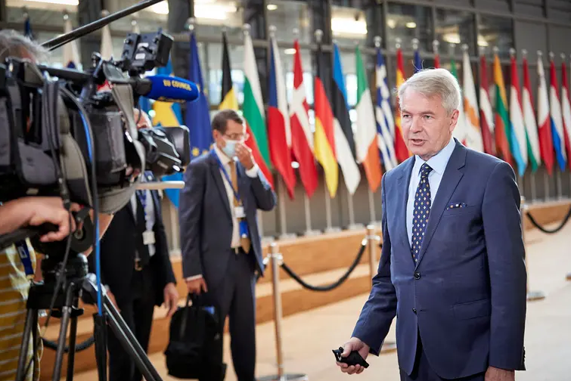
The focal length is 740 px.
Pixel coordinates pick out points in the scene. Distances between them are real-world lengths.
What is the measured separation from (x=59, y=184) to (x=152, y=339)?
406 centimetres

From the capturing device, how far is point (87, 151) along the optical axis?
63.8 inches

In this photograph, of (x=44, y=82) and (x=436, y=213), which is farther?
(x=436, y=213)

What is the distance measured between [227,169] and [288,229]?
5.07 metres

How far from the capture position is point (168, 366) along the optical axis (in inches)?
133

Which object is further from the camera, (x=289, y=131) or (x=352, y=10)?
(x=352, y=10)

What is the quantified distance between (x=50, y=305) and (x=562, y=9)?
13444mm

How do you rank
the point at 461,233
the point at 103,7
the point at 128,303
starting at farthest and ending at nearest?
the point at 103,7, the point at 128,303, the point at 461,233

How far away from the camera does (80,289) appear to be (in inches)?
66.5

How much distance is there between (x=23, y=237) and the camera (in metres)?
1.53

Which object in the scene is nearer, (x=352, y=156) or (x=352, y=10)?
(x=352, y=156)

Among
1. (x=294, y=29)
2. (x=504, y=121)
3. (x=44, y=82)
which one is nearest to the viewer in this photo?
(x=44, y=82)

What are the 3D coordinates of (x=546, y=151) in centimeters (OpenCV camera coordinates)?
(390, -58, 1111)

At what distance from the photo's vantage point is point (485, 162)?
2.08m

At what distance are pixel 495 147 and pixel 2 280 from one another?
9.69 meters

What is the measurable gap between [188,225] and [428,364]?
2049 millimetres

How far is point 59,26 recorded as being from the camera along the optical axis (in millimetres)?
7170

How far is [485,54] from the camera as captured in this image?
11.8 meters

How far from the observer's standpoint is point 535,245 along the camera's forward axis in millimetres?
10130

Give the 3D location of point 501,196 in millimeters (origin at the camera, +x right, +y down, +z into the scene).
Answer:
(583, 17, 2004)

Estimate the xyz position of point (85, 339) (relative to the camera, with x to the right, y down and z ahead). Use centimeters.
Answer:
(-128, 96, 478)

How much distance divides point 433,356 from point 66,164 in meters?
1.11

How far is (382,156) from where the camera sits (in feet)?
28.7
